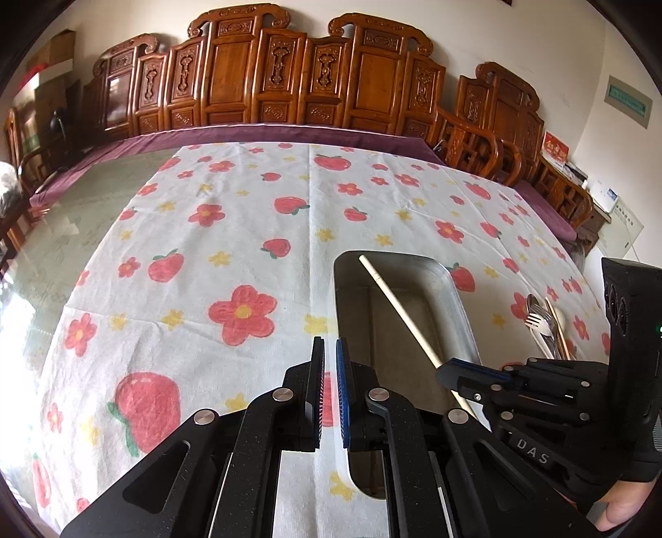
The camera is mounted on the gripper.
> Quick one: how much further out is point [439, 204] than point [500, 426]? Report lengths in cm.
Roughly 36 cm.
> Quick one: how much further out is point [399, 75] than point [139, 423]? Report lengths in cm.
Roughly 75 cm.
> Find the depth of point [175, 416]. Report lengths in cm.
Roughly 16 cm.
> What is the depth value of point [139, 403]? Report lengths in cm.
Roughly 16 cm.
